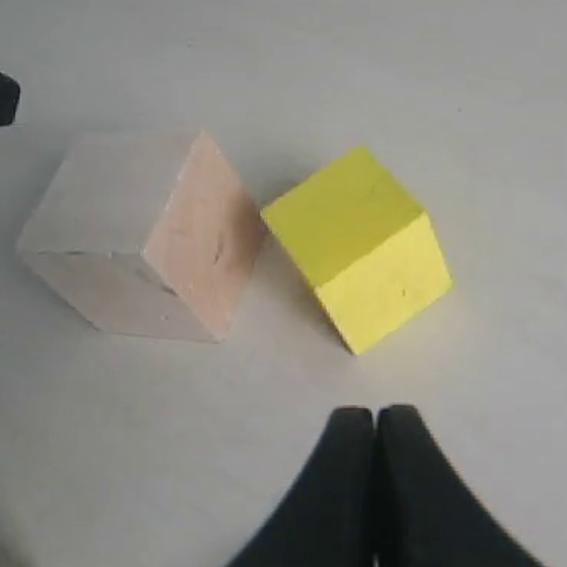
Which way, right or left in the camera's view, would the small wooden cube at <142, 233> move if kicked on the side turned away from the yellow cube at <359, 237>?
Right.
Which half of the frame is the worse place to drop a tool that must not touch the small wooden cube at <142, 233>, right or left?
Left.
